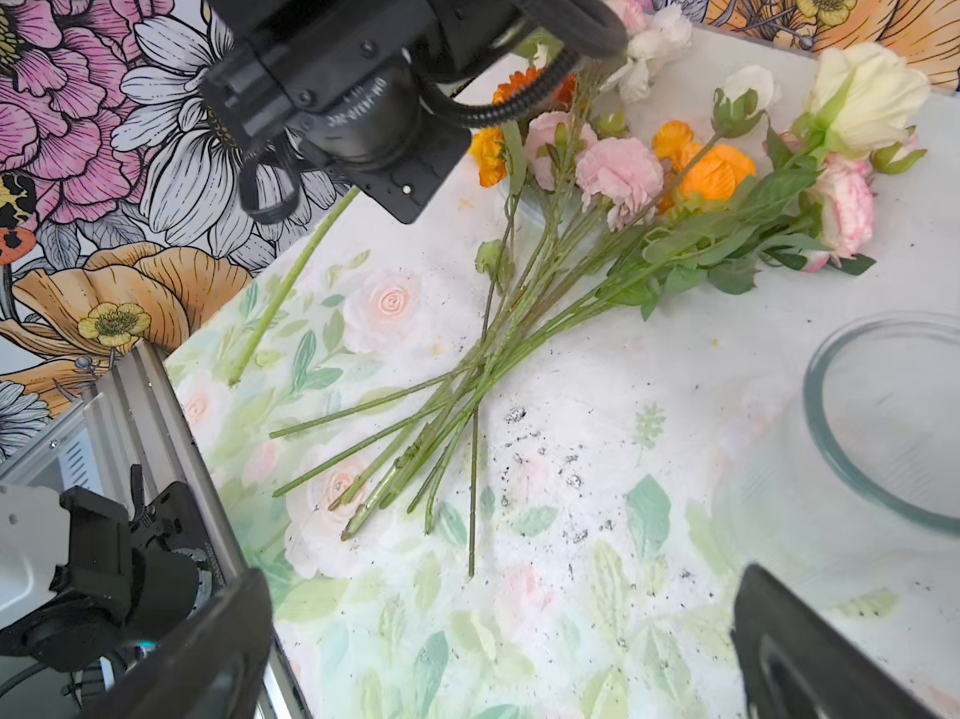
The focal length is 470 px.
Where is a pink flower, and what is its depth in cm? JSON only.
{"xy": [619, 171], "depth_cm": 39.7}
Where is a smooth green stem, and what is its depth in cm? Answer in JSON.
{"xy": [382, 400], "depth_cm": 42.9}
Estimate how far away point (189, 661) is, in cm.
7.0
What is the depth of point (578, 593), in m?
0.32
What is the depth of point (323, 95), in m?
0.15
